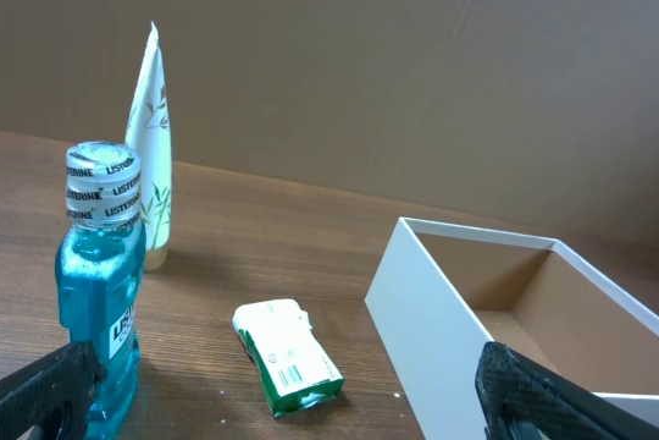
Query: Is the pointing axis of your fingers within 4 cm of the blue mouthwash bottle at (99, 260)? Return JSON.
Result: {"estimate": false}
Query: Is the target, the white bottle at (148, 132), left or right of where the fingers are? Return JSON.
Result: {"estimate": "left"}
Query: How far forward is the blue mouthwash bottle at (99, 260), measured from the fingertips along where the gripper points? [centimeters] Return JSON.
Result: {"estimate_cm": 7.8}
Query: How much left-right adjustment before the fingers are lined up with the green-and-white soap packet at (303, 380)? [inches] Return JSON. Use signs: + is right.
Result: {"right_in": 0.4}
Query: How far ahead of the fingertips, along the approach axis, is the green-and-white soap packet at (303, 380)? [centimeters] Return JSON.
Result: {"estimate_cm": 12.6}
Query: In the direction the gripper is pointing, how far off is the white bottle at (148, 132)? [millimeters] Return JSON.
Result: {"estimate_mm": 243}
